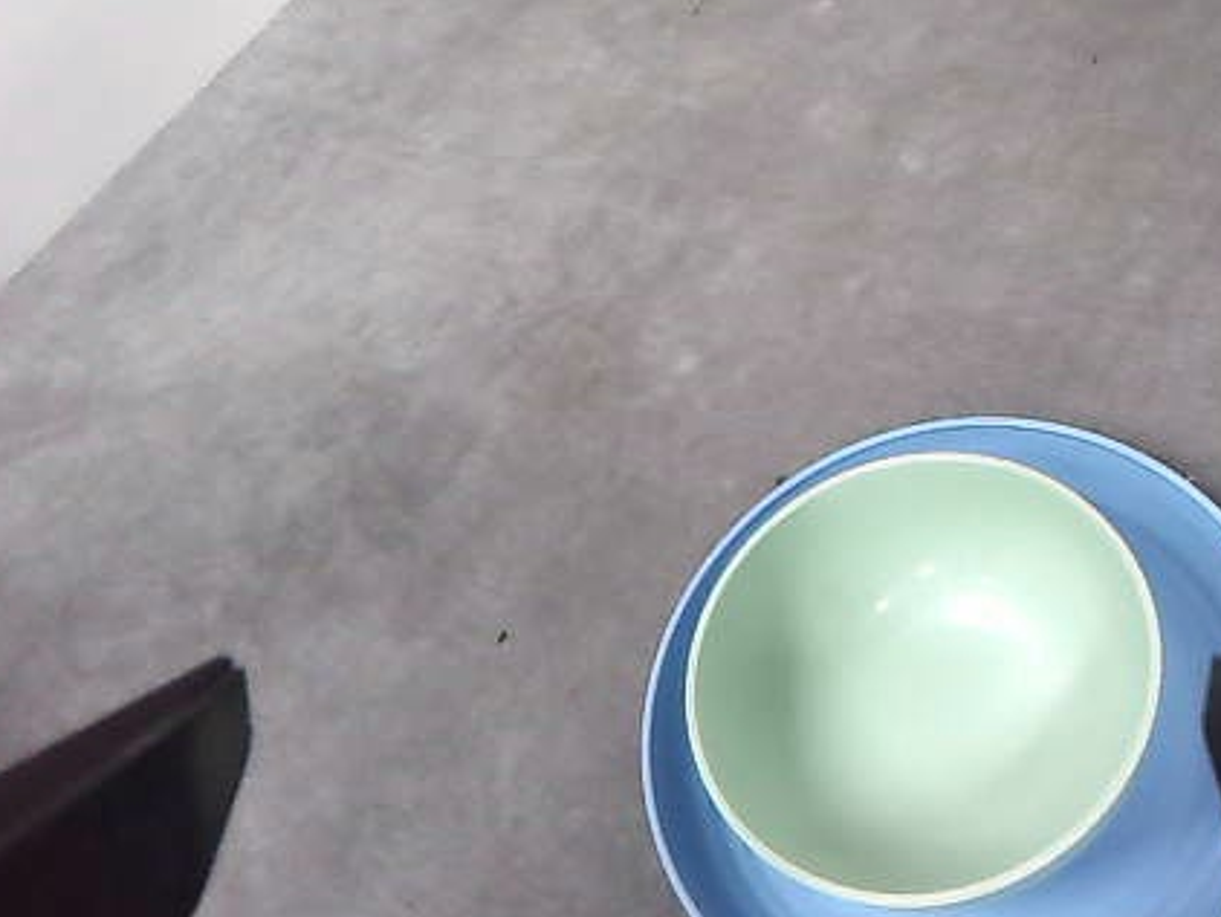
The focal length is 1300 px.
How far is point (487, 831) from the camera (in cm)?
44.9
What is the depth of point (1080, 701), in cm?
40.3
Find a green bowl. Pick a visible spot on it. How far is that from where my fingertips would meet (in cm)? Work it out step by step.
Where the fingertips would meet: at (736, 696), depth: about 12.3 cm
Green bowl: at (924, 675), depth: about 42.2 cm
Forward = object depth - fingertip depth = 42.2 - 12.3 = 29.9 cm
Right of the fingertips: about 6.3 cm
Down from the fingertips: about 6.5 cm
Straight-line distance = sqrt(forward^2 + right^2 + down^2) = sqrt(29.9^2 + 6.3^2 + 6.5^2) = 31.2 cm
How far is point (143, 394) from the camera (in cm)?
67.3
